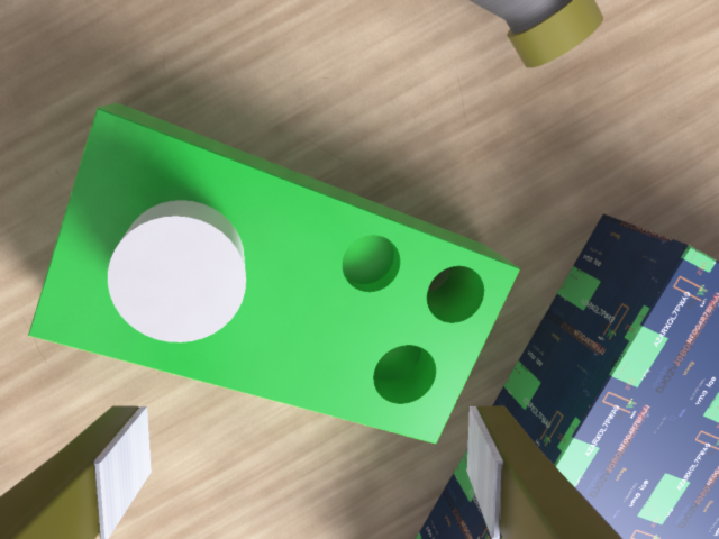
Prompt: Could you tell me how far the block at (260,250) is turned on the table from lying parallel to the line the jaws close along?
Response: 22 degrees.

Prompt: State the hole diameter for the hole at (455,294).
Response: 23 mm.

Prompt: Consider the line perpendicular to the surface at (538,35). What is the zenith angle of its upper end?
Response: 47 degrees.

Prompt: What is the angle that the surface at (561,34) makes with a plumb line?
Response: 67 degrees.

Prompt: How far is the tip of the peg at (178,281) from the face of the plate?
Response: 25 mm.

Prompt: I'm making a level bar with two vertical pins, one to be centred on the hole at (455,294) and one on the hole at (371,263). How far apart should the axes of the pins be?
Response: 36 mm.

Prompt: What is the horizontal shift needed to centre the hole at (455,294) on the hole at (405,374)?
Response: 38 mm.

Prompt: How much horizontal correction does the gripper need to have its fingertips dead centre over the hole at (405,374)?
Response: 56 mm.

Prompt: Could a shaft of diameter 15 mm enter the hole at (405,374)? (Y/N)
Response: Y.

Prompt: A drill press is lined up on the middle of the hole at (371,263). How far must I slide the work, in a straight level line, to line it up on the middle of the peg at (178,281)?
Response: 66 mm.

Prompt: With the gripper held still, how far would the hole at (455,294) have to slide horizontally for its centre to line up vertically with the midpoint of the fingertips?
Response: 67 mm.

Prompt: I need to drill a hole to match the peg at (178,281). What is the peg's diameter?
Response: 40 mm.

